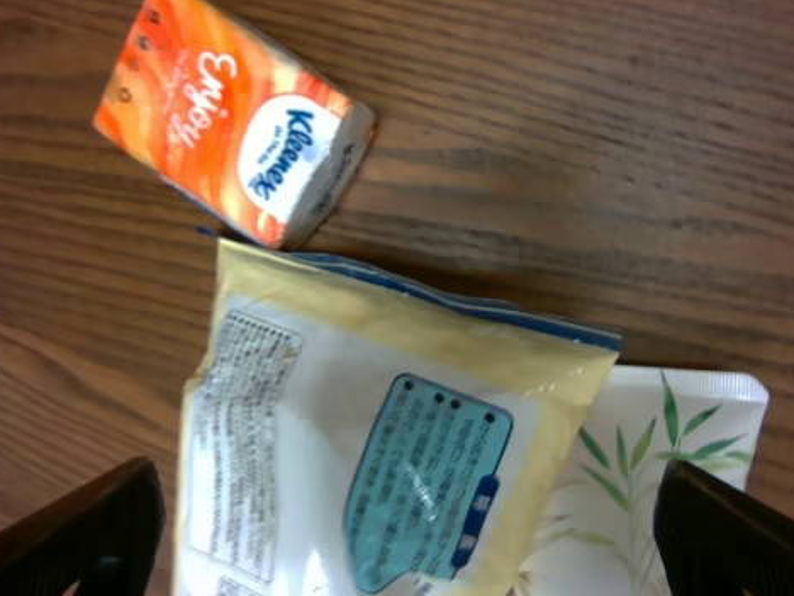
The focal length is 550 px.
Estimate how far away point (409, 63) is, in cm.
17.5
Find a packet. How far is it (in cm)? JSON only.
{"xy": [246, 129], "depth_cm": 15.7}
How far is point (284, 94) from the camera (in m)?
0.152
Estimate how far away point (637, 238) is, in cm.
16.5
